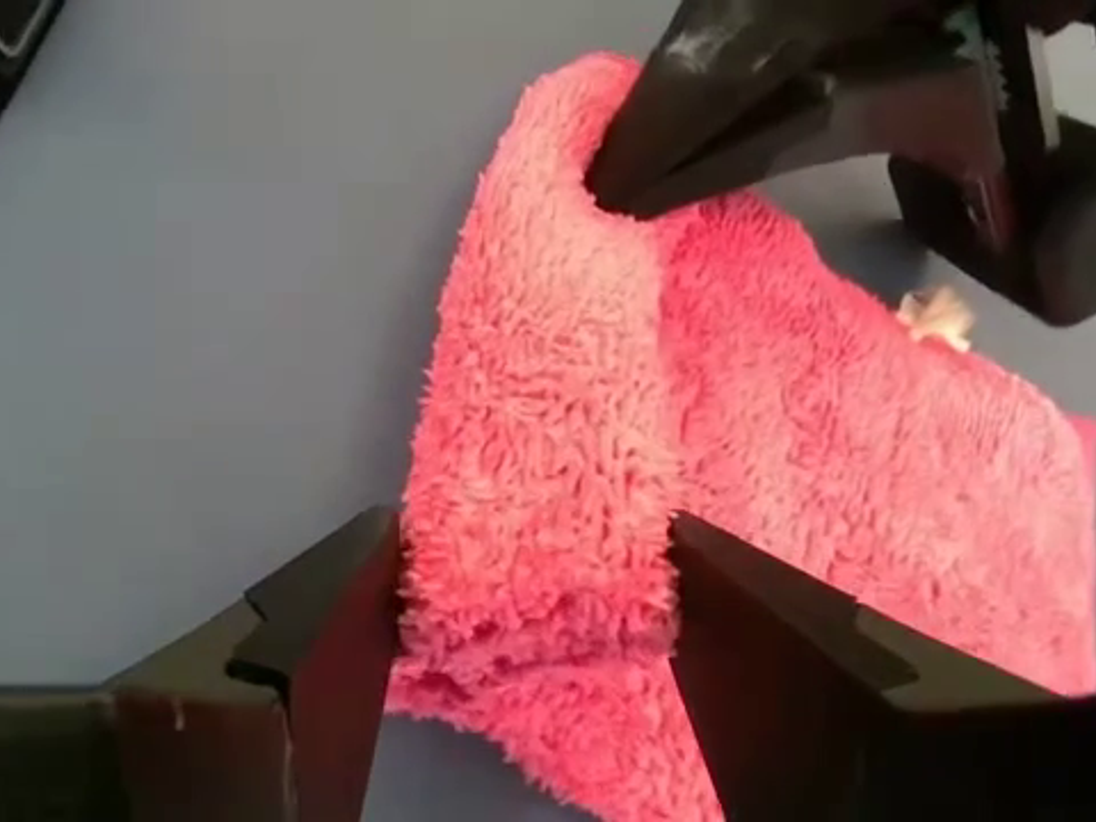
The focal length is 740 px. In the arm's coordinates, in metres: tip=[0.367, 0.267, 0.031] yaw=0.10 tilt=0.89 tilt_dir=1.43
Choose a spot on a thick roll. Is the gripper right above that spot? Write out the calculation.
Thick roll: pixel (540, 432)
Going straight down, the gripper lands at: (520, 537)
Error right in the picture ≈ 0.001 m
Error up in the picture ≈ 0.015 m
Picture right, in the arm's axes = (cos(yaw), sin(yaw)) = (cos(0.10), sin(0.10)) = (0.995, 0.100)
Picture up, in the arm's axes = (-sin(yaw), cos(yaw)) = (-0.100, 0.995)
Move = error right × picture right + error up × picture up = 0.001 × (0.995, 0.100) + 0.015 × (-0.100, 0.995) = (-0.001, 0.015) m
Goal = tip + move = (0.367, 0.267) + (-0.001, 0.015) = (0.366, 0.282) m
Distance to move = √((-0.001)² + 0.015²) = 0.015 m
Lined up (within 0.02 m)? 0.015 < 0.02, so yes
